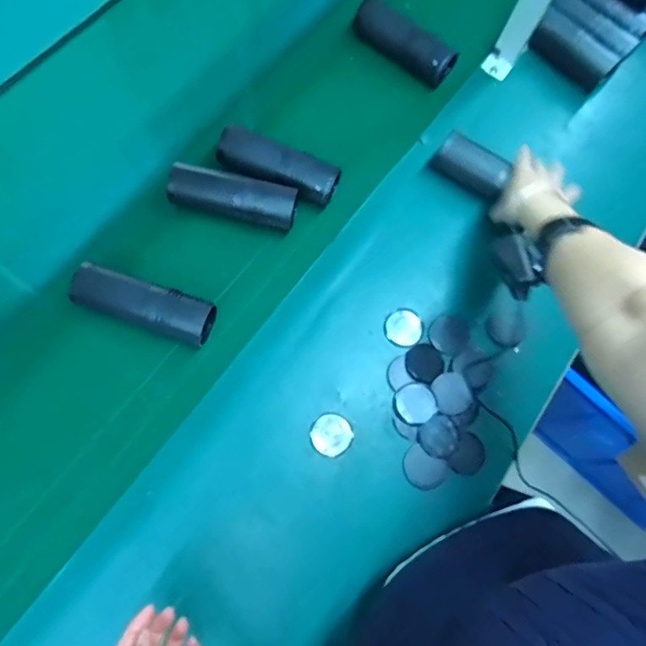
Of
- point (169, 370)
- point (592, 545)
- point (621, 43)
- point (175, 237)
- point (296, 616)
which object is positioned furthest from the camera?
point (621, 43)

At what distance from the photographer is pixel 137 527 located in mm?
531

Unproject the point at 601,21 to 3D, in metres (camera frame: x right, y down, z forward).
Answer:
(0.443, -0.479, 0.771)

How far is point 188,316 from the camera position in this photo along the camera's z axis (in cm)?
57.0

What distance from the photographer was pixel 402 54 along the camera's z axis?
733 mm

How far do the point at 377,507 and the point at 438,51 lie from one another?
0.642 m

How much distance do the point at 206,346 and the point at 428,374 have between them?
0.939ft

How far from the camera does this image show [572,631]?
8.30 inches

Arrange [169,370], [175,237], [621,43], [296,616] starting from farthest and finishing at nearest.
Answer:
[621,43]
[175,237]
[169,370]
[296,616]

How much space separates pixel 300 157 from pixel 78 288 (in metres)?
0.320

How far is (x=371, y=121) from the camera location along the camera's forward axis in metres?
0.867

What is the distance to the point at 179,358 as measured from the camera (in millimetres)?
623

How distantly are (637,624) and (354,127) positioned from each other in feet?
2.746

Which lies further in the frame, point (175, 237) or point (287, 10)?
point (287, 10)

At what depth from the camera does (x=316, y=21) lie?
813mm

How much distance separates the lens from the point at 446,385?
0.600 metres

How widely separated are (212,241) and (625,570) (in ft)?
1.934

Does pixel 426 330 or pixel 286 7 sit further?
pixel 286 7

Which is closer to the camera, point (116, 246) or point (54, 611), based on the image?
point (54, 611)

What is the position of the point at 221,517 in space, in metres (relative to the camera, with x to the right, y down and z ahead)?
(-0.118, 0.225, 0.560)

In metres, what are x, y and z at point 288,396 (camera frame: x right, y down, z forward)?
(-0.041, 0.088, 0.587)

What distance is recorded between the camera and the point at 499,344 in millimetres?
627

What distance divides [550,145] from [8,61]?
0.928 meters
